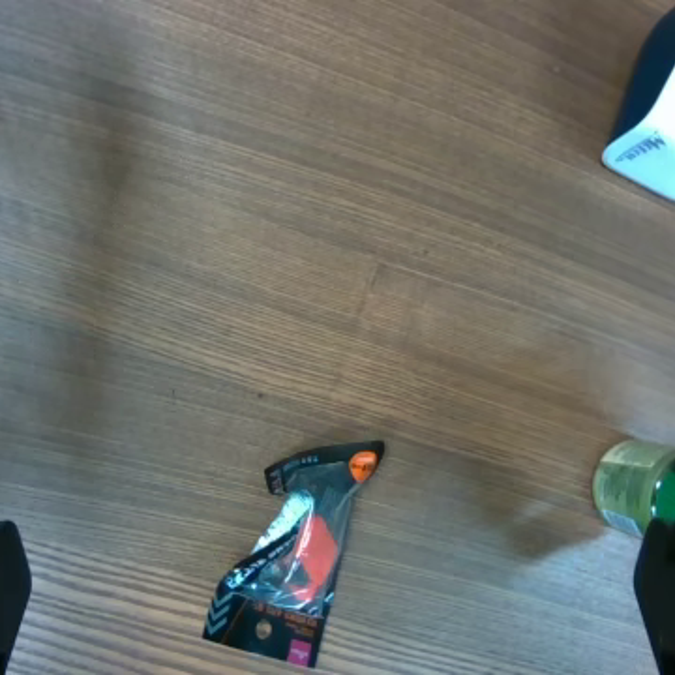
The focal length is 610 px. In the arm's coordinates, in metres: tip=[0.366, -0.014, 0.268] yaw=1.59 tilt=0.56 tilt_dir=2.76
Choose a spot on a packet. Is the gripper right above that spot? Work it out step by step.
Packet: pixel (269, 610)
Spot straight below the gripper: (224, 416)
Offset right in the picture ~ 0.027 m
Offset up in the picture ~ -0.113 m
Picture right, in the arm's axes = (cos(yaw), sin(yaw)) = (cos(1.59), sin(1.59)) = (-0.019, 1.000)
Picture up, in the arm's axes = (-sin(yaw), cos(yaw)) = (-1.000, -0.019)
Move = offset right * picture right + offset up * picture up = 0.027 * (-0.019, 1.000) + (-0.113) * (-1.000, -0.019) = (0.112, 0.029) m
Goal = tip + move = (0.366, -0.014) + (0.112, 0.029) = (0.478, 0.015) m
Distance to move = sqrt(0.112**2 + 0.029**2) = 0.116 m
Lined up (within 0.02 m)? 0.116 >= 0.02, so no
